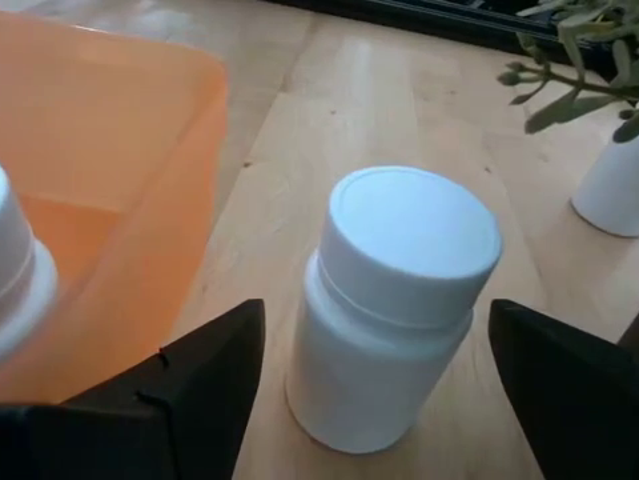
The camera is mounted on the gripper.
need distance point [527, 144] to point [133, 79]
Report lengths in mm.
Roughly 254 mm
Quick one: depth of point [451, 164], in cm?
Roughly 25.5 cm
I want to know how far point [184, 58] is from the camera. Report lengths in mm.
Roughly 138 mm
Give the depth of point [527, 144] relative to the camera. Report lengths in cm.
Roughly 29.3 cm
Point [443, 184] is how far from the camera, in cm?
Roughly 9.7 cm
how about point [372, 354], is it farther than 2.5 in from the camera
Yes
